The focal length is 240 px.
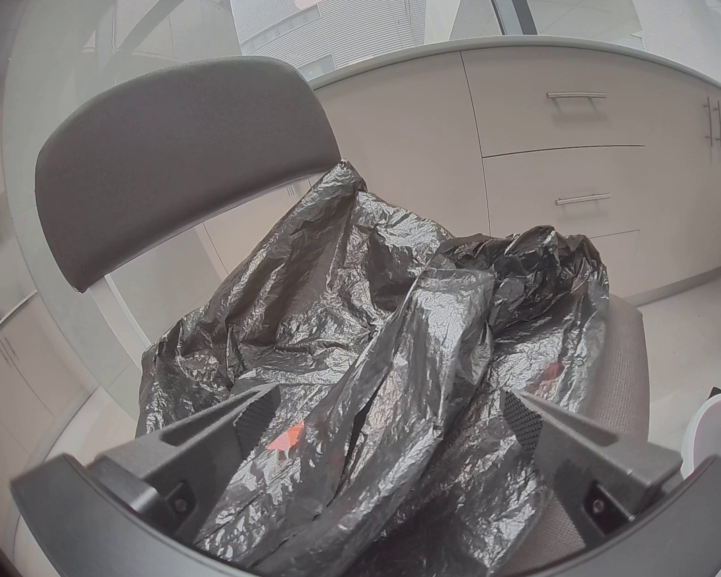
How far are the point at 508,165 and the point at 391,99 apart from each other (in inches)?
10.86

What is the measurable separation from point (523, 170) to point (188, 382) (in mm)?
630

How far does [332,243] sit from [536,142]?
18.47 inches

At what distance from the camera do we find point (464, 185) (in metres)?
0.441

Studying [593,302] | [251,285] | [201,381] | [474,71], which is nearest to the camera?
[593,302]

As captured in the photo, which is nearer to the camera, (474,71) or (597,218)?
(474,71)

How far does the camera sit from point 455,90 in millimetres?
343

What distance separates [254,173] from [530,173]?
516 mm

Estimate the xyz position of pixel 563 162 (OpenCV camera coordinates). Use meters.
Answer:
(0.430, -0.267, 0.355)

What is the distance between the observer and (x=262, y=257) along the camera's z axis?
23.5 cm

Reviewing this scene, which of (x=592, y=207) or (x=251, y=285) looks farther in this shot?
(x=592, y=207)

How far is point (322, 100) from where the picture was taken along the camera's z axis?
404 millimetres

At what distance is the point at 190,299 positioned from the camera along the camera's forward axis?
0.599 meters

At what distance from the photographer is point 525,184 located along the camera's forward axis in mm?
405

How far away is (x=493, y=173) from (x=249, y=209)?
1.891ft

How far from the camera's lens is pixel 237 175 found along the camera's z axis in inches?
9.54

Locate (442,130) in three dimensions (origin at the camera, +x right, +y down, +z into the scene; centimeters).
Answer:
(15.8, -31.3, 39.3)

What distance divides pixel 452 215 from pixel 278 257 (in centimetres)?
39.6

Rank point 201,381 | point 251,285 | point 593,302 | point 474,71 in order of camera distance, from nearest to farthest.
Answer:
1. point 593,302
2. point 201,381
3. point 251,285
4. point 474,71

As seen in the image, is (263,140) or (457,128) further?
(457,128)

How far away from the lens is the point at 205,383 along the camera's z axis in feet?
0.616

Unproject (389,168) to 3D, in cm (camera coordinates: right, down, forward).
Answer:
(5.7, -25.2, 45.9)

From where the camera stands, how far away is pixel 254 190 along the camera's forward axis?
26.2 centimetres
